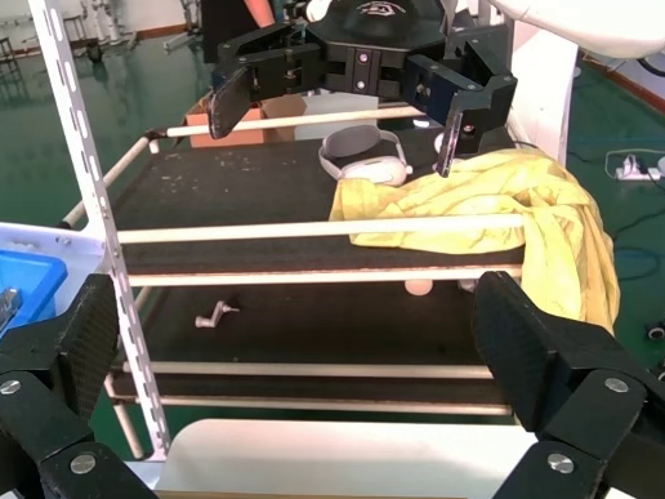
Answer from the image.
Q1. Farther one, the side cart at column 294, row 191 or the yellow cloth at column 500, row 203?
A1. The side cart.

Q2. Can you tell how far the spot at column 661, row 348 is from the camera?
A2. 2.0 metres.

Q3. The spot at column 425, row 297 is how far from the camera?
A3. 1.7 metres.

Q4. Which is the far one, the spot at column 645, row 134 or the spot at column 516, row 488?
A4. The spot at column 645, row 134.

